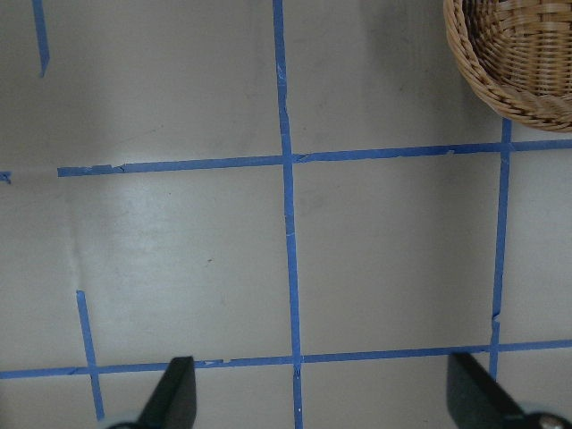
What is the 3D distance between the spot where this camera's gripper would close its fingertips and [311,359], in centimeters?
35.6

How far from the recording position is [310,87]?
432mm

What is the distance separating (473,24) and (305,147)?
0.669 feet

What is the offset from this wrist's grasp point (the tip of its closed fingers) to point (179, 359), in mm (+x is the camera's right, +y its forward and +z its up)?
(-49, -18, 8)

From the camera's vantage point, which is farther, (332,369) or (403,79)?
(332,369)

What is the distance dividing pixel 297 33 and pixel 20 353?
0.485 meters

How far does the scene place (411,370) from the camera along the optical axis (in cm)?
50.1

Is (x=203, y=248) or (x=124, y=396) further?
(x=124, y=396)

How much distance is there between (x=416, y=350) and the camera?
0.495 metres

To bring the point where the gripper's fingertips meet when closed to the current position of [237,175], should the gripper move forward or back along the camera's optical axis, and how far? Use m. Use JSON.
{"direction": "forward", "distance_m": 0.290}

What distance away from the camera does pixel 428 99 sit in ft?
1.429

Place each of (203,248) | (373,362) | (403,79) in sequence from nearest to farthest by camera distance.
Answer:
1. (403,79)
2. (203,248)
3. (373,362)

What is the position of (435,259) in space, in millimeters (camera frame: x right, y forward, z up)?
(168, 472, -51)

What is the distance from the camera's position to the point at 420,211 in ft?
1.510

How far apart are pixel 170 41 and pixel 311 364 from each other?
0.392m

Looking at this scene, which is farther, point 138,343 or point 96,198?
point 138,343

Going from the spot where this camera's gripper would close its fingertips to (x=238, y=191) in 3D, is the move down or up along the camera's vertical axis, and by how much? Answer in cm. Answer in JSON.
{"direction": "up", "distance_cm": 8.3}

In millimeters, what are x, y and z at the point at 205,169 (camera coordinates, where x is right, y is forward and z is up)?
(-89, 449, 49)

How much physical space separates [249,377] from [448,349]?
24.0 centimetres

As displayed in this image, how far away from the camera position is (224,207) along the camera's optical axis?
0.458 m

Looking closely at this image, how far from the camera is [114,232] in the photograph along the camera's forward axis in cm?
46.3

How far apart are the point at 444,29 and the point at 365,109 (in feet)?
0.364

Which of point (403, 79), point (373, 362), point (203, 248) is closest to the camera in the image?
point (403, 79)

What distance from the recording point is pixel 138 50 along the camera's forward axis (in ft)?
1.390

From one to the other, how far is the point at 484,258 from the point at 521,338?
0.114 m

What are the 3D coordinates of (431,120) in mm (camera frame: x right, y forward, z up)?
(152, 440, 100)

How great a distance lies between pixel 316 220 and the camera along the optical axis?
46.1 centimetres
